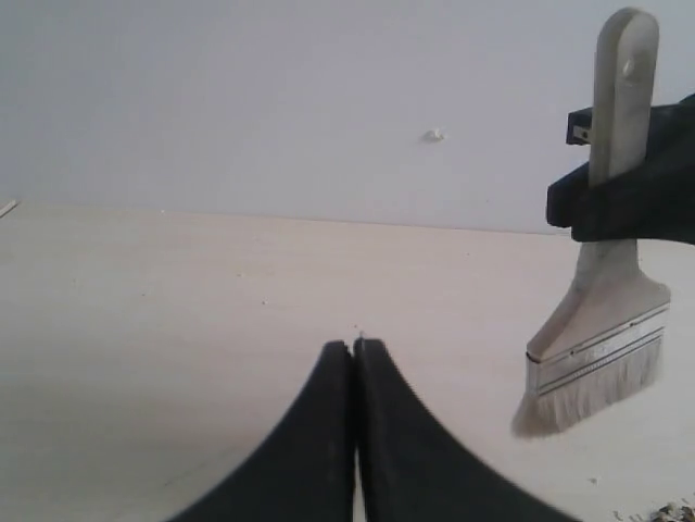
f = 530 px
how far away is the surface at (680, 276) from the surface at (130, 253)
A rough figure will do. 632 mm
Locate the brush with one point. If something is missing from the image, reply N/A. (603, 348)
